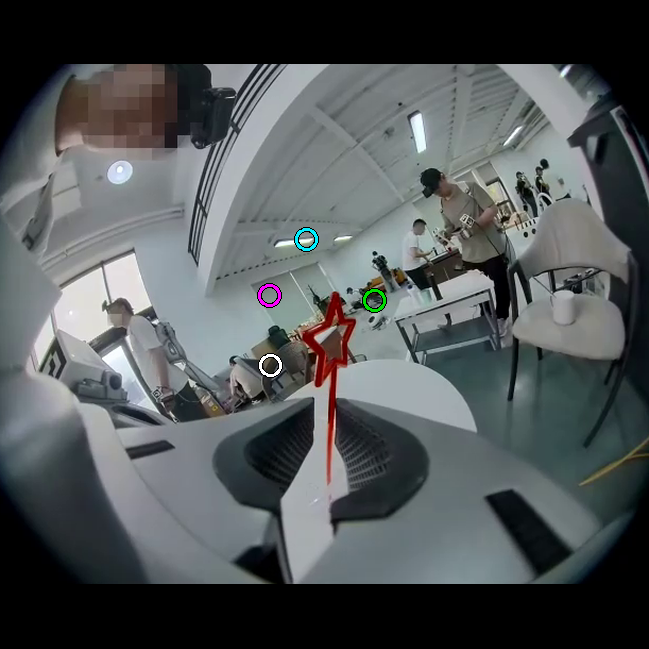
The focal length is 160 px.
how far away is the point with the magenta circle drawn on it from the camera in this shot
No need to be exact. I'd estimate 4.4 meters.
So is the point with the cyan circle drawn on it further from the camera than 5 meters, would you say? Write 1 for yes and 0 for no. 0
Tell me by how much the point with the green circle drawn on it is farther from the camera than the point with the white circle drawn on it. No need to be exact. Approximately 3.3 meters.
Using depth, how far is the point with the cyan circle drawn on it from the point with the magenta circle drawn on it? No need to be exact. Roughly 1.9 meters.
